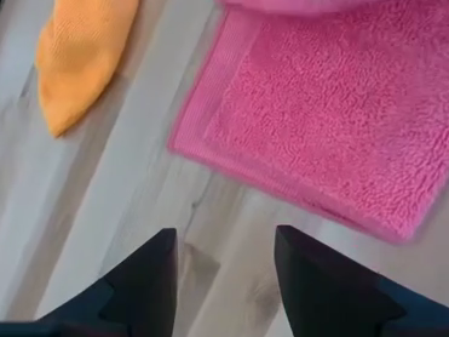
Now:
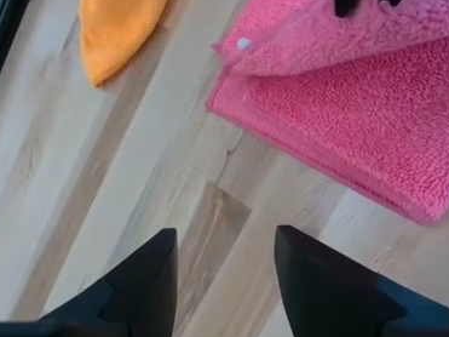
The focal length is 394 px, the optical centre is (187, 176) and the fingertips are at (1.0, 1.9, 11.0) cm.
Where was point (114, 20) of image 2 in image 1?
[71, 70]
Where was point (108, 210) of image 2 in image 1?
[75, 265]
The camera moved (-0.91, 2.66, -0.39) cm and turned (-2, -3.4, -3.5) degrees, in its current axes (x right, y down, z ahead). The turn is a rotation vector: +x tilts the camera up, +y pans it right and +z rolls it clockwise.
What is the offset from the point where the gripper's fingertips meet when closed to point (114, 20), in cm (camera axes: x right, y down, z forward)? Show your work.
Match in image 1: (71, 70)
Lens distortion: small
Corrected for the turn = (71, 70) rotated by (2, 3.4, 3.5) degrees = (102, 51)
Parallax in y = 51 - 20 = 31 px
Pixels from centre = 51 - 176 = -125 px
Depth = (focal length * move down - pixels from centre * move ahead) / parallax = (394 * 2.66 - (-125) * (-0.39)) / 31 = (1048.04 - 48.75) / 31 = 999.29 / 31 = 32.2 cm
Right of the camera ~ -6.1 cm
Down from the camera ~ -12.9 cm
Offset = (right, down, depth) - fingertips = (-6.1, -12.9, 32.2) - (1.0, 1.9, 11.0) = (-7.1, -14.8, 21.2) cm
Between the fingers? no
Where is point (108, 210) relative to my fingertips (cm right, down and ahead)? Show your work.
Match in image 1: (75, 265)
Lens distortion: small
Corrected for the turn = (75, 265) rotated by (2, 3.4, 3.5) degrees = (96, 243)
Parallax in y = 243 - 210 = 33 px
Pixels from centre = 243 - 176 = 67 px
Depth = (focal length * move down - pixels from centre * move ahead) / parallax = (394 * 2.66 - 67 * (-0.39)) / 33 = (1048.04 - (-26.13)) / 33 = 1074.17 / 33 = 32.6 cm
Right of the camera = (x - centre x) * depth / focal length = (108 - 187) * 32.6 / 394 = -6.5 cm
Down from the camera = (y - centre y) * depth / focal length = (210 - 176) * 32.6 / 394 = 2.8 cm
Offset = (right, down, depth) - fingertips = (-6.5, 2.8, 32.6) - (1.0, 1.9, 11.0) = (-7.5, 0.9, 21.6) cm
Between the fingers? no
